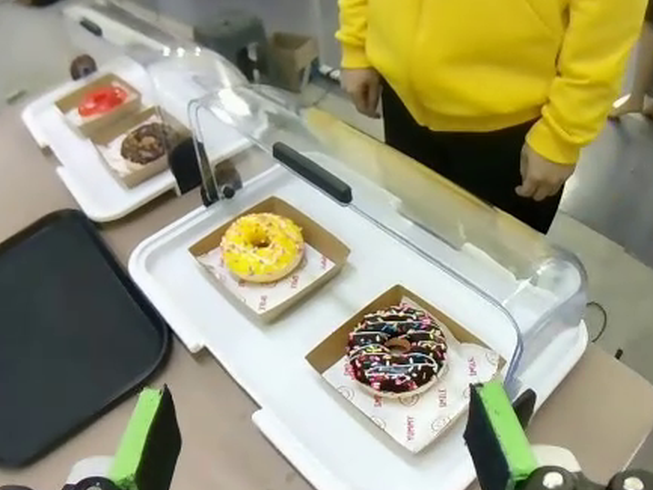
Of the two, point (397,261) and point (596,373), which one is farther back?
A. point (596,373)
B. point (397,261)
B.
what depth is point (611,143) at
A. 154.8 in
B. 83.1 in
B.
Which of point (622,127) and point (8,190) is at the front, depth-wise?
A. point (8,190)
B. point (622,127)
A.
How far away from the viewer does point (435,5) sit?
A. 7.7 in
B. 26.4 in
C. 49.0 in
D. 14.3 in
B.
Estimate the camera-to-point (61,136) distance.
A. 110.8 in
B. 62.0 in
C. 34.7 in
C.
